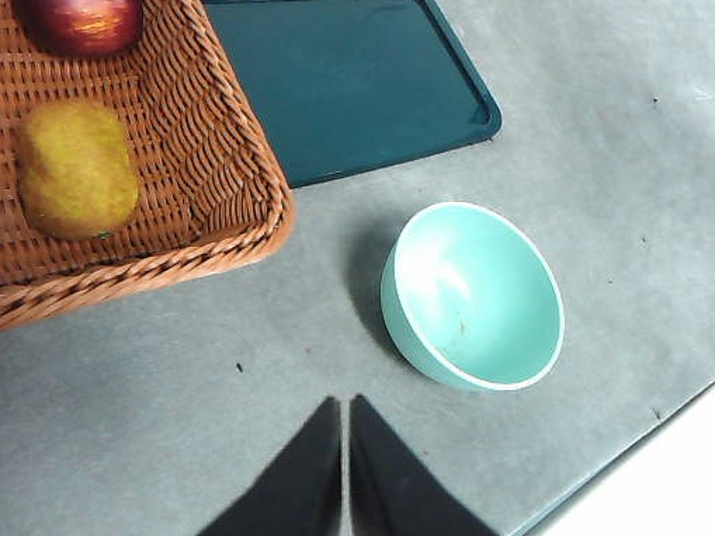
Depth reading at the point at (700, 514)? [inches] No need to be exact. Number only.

18

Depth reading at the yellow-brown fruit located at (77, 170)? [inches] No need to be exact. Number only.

11

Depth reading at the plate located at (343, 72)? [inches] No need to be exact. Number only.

19

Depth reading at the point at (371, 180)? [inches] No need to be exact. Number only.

18

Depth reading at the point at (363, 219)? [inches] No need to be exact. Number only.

17

